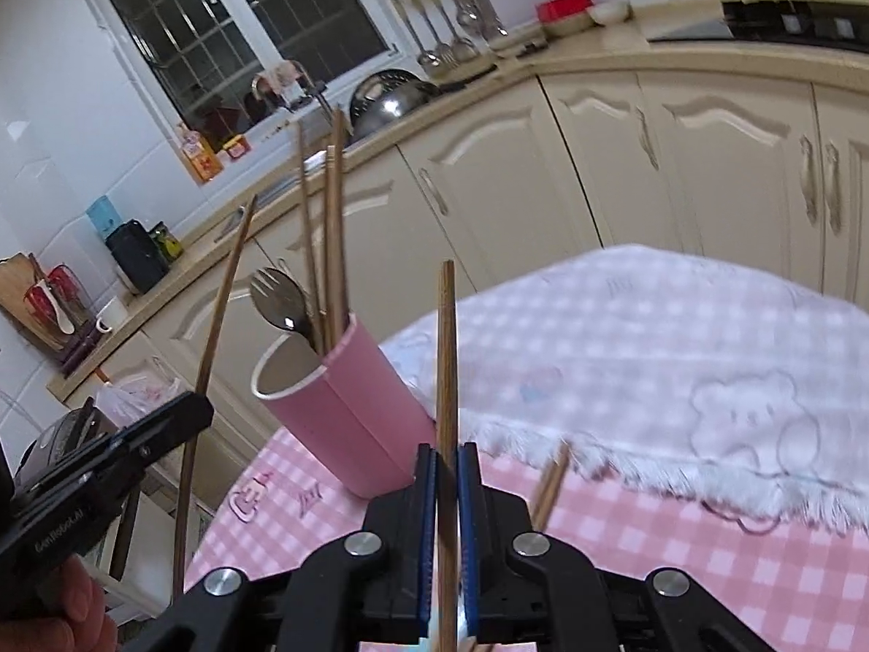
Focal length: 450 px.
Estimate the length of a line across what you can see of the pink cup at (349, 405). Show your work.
Real span: about 7.4 cm
Endpoints: (305, 447), (392, 367)
Span in pixels = sqrt((392 - 305)^2 + (447 - 367)^2) = 118 px
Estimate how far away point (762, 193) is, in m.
0.597
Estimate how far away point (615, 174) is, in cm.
102.9
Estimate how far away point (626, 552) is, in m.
0.193
